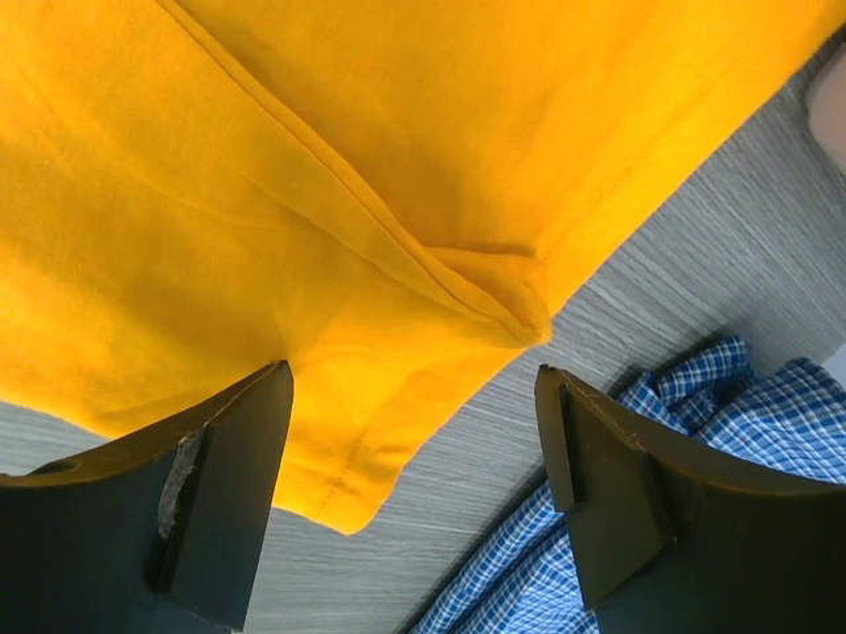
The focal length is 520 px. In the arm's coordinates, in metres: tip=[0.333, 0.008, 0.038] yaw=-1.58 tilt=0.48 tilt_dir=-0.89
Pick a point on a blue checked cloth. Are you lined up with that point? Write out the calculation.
Blue checked cloth: pixel (783, 422)
Spot straight below the gripper: (402, 357)
Error right in the picture ≈ 0.146 m
Error up in the picture ≈ -0.049 m
Picture right, in the arm's axes = (cos(yaw), sin(yaw)) = (cos(-1.58), sin(-1.58)) = (-0.009, -1.000)
Picture up, in the arm's axes = (-sin(yaw), cos(yaw)) = (1.000, -0.009)
Move = error right × picture right + error up × picture up = 0.146 × (-0.009, -1.000) + (-0.049) × (1.000, -0.009) = (-0.050, -0.146) m
Target = tip + move = (0.333, 0.008) + (-0.050, -0.146) = (0.283, -0.138) m
Distance to move = √((-0.050)² + (-0.146)²) = 0.154 m
Lined up (within 0.02 m)? 0.154 ≥ 0.02, so no
